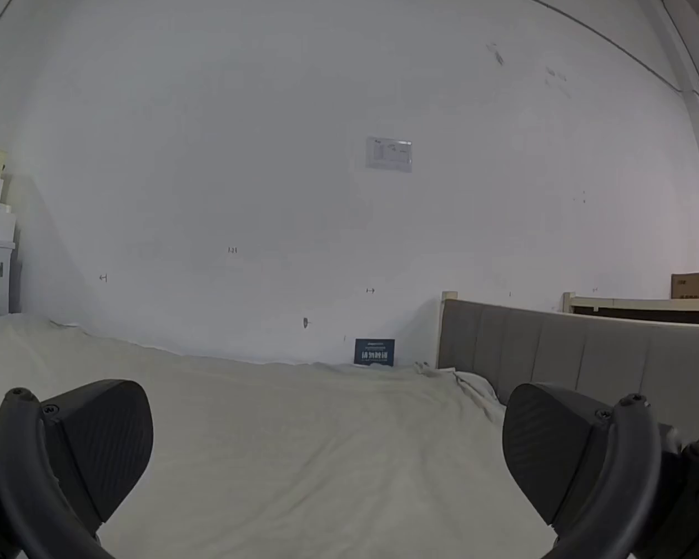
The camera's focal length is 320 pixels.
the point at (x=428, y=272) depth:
1.43 m
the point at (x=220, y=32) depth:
1.22 m
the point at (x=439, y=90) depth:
1.44 m
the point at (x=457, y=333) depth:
1.17 m
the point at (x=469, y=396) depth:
0.89 m
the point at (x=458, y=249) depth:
1.45 m
